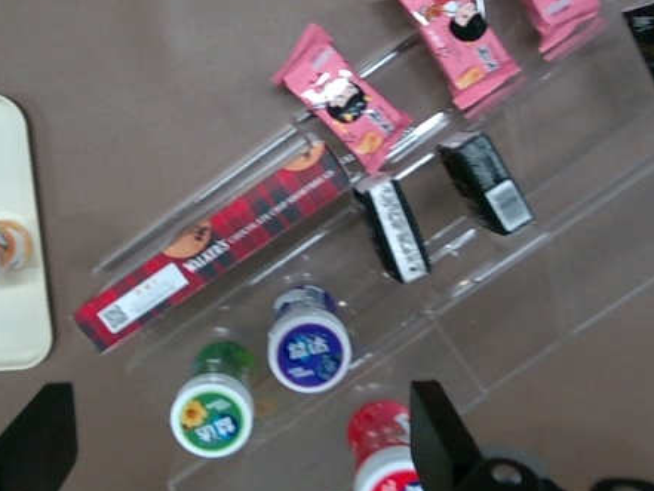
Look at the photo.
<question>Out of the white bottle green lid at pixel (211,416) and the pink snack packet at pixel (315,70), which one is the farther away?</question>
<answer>The pink snack packet</answer>
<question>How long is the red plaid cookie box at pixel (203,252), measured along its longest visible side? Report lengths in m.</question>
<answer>0.234 meters</answer>
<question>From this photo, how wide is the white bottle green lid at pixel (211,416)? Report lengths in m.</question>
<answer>0.056 meters</answer>
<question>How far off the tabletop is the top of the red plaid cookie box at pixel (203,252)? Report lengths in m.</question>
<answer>0.114 meters</answer>
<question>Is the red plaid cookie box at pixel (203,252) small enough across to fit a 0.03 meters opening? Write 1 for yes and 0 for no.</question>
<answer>0</answer>
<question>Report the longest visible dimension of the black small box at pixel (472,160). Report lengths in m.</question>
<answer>0.078 meters</answer>
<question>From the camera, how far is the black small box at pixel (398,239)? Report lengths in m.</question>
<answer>0.397 meters</answer>
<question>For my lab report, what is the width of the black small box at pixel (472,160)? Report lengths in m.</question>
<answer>0.036 meters</answer>
